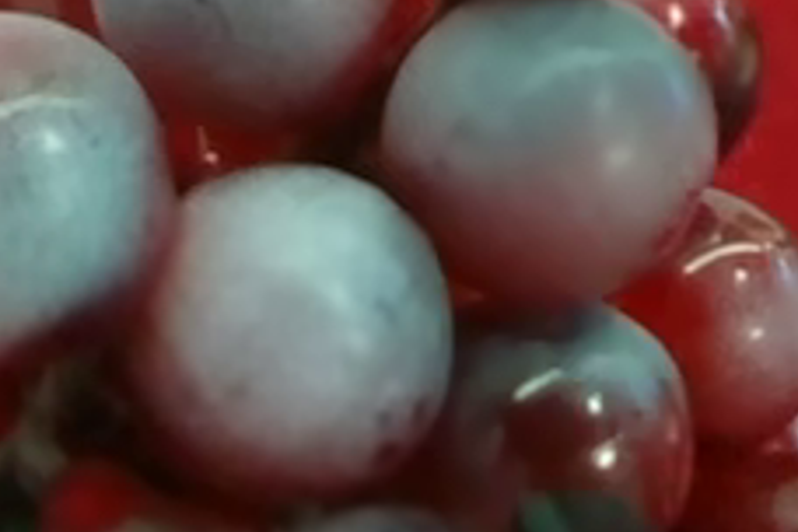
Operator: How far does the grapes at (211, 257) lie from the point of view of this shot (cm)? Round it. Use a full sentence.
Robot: The depth of the grapes at (211, 257) is 11 centimeters.
